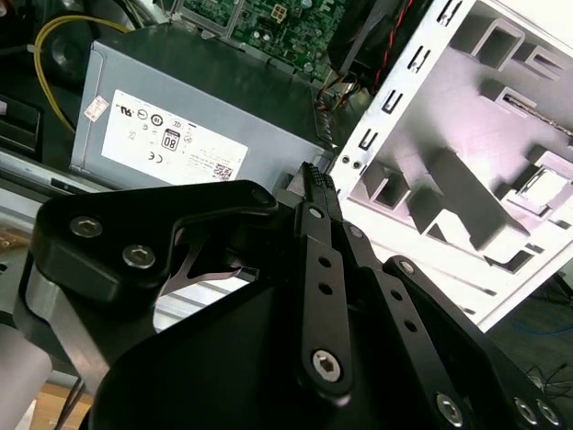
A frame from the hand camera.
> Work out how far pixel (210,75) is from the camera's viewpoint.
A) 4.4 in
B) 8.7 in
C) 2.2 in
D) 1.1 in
B
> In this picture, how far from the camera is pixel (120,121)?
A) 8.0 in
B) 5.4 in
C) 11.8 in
A
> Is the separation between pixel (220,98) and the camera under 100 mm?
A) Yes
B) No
B
